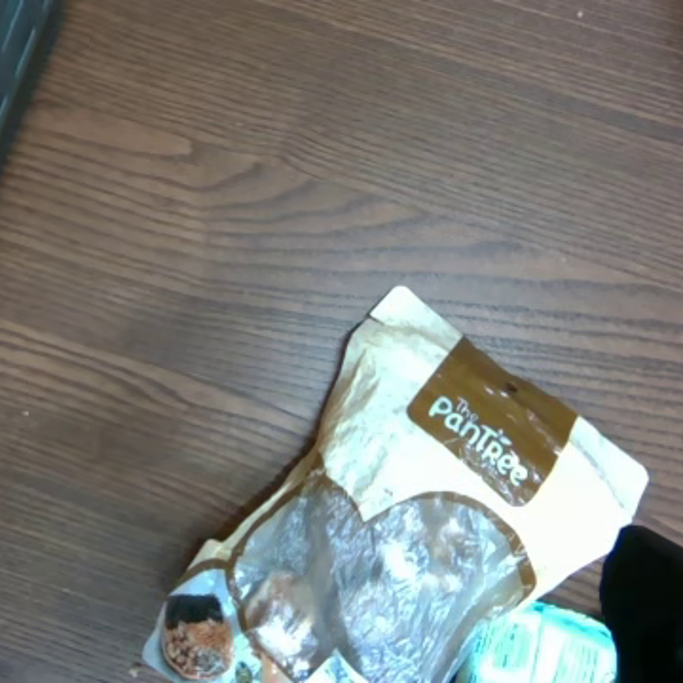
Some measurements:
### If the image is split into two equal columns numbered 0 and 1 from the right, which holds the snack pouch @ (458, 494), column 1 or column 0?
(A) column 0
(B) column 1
A

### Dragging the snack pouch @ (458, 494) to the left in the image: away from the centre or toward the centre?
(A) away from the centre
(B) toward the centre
B

